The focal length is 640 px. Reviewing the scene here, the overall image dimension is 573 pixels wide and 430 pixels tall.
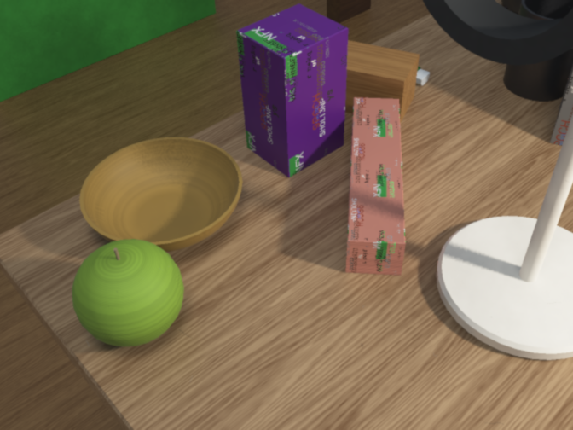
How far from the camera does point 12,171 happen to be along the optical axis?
173.2cm

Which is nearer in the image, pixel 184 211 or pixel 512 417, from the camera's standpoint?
pixel 512 417

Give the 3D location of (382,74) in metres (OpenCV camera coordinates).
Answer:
(0.098, -0.143, 0.653)

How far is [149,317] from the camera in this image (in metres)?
0.45

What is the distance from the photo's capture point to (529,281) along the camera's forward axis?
0.50 metres

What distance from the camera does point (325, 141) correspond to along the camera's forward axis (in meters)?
0.63

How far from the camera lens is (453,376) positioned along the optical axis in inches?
18.22

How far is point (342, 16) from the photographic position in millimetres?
2246

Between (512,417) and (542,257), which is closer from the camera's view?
(512,417)

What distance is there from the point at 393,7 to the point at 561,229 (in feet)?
6.41

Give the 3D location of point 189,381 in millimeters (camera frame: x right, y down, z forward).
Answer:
(-70, 120, 468)

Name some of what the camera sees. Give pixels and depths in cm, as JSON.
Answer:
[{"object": "box", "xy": [376, 189], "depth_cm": 55.0}, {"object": "bowl", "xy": [162, 192], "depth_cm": 60.9}]

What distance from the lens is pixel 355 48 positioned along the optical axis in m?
0.69

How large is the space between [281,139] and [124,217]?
159 millimetres

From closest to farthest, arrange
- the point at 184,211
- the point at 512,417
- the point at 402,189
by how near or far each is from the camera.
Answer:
the point at 512,417
the point at 402,189
the point at 184,211

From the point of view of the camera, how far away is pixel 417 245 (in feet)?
1.82

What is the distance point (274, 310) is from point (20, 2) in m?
1.68

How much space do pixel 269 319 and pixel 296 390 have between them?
6.6 centimetres
